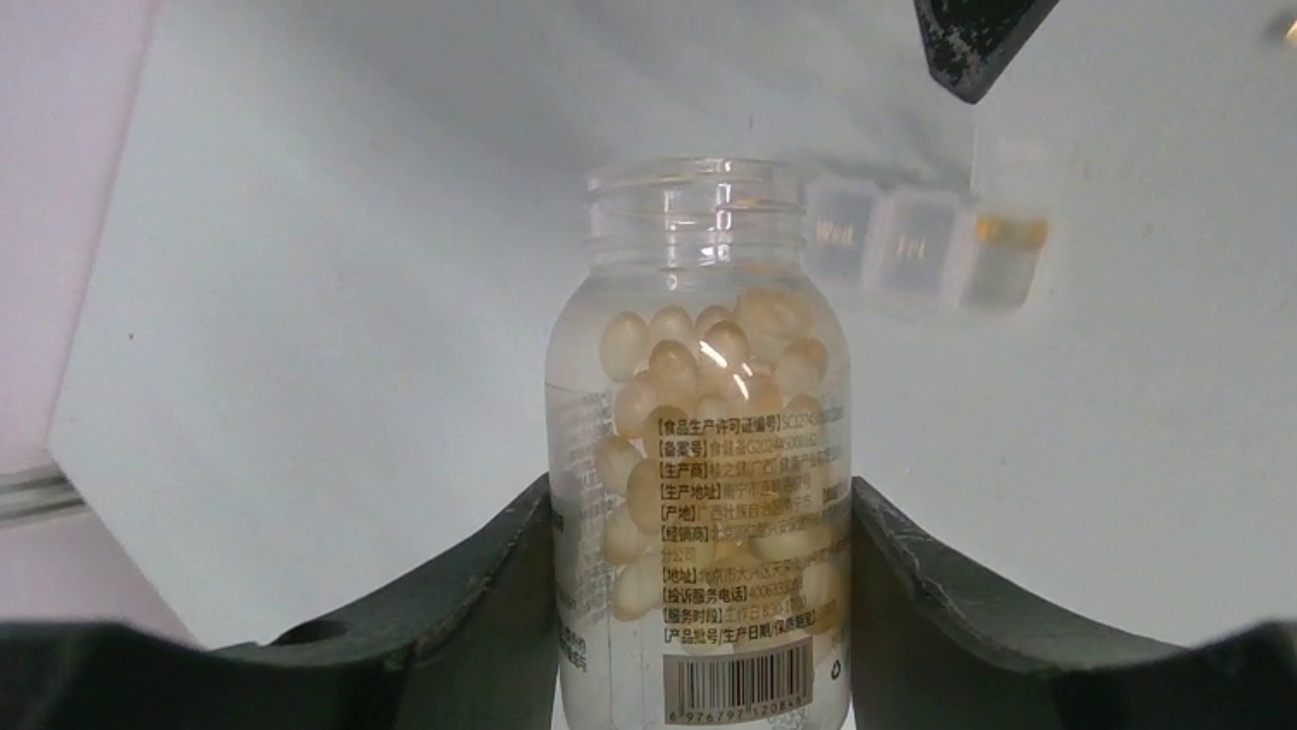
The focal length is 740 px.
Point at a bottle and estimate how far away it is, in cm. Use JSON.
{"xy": [696, 352], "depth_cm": 10.5}
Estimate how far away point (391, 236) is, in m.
0.391
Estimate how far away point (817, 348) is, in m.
0.112
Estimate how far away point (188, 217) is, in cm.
46.5
